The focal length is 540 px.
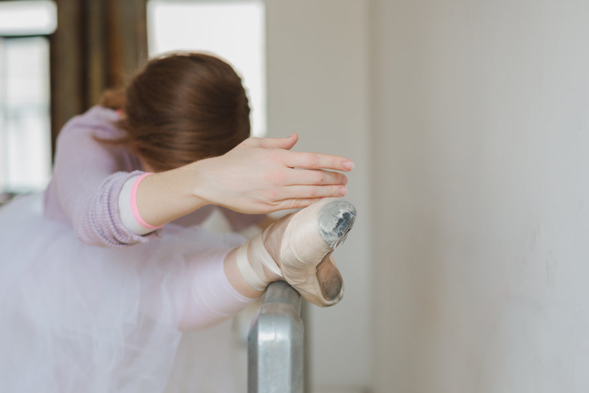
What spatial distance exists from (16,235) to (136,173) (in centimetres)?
50

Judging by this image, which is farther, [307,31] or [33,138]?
[33,138]

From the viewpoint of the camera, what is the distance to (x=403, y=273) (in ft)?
4.20

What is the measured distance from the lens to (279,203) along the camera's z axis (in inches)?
24.0

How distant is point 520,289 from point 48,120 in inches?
212

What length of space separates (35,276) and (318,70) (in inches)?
56.0

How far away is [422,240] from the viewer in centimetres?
105

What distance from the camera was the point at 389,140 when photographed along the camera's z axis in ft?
4.95

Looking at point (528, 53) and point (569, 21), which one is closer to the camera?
point (569, 21)

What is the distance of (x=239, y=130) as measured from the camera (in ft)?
3.11

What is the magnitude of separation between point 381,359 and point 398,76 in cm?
91

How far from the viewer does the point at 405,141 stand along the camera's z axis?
4.17 feet

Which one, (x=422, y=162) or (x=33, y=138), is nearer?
(x=422, y=162)

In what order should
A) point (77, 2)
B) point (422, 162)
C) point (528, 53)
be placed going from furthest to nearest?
point (77, 2) → point (422, 162) → point (528, 53)

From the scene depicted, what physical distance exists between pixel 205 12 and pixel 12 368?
188 inches

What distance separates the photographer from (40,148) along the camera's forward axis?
527 cm

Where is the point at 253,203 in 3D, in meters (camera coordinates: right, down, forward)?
(-0.05, 0.01, 0.60)

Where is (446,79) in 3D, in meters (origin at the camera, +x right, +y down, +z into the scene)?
(0.24, -0.18, 0.85)

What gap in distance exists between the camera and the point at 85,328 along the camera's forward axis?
32.5 inches

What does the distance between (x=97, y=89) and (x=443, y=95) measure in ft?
15.8

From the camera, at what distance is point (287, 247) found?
0.58 m

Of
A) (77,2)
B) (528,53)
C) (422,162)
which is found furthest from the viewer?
(77,2)

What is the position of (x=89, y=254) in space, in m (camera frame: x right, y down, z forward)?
(-0.34, 0.10, 0.90)
